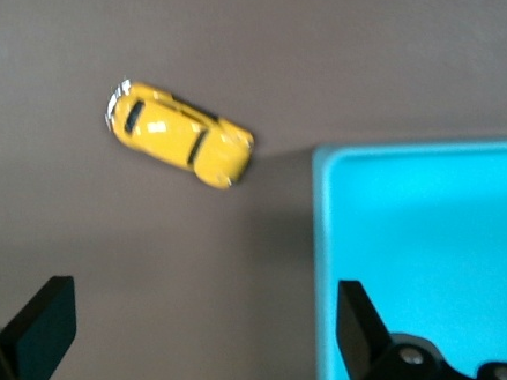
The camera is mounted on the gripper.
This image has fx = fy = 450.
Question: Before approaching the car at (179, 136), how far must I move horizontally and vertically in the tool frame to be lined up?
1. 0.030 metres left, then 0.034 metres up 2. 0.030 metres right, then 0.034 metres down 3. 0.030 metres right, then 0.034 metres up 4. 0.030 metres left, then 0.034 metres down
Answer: 1

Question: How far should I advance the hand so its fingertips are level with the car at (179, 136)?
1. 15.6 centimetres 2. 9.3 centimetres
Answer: 1

